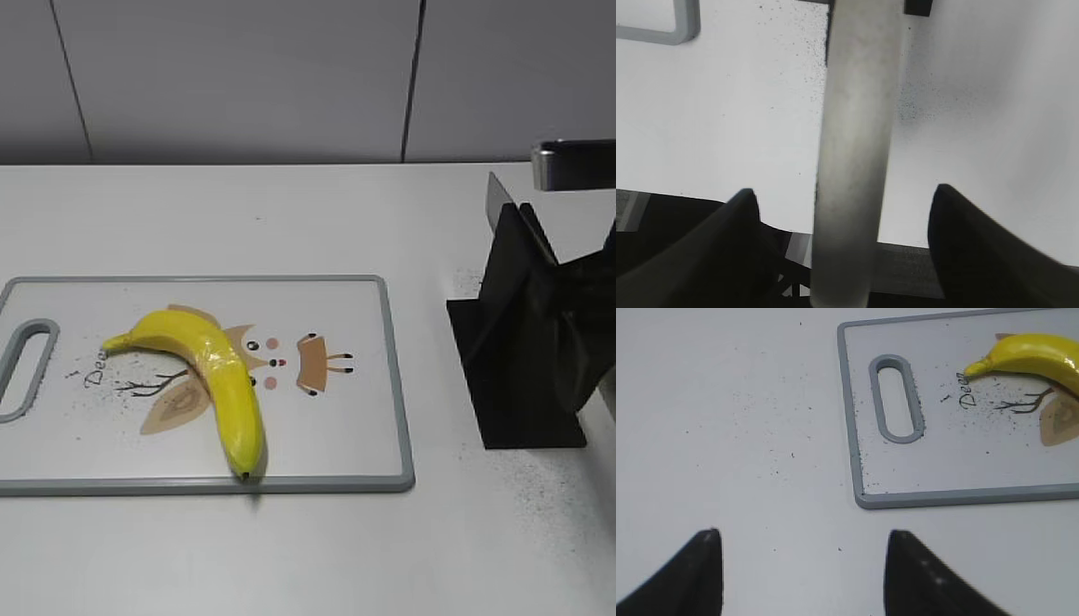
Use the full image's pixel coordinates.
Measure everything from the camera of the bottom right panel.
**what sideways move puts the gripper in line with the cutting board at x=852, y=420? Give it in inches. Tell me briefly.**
Looks like 1.9 in right.

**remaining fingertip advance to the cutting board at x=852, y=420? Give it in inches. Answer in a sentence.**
It's 11.7 in.

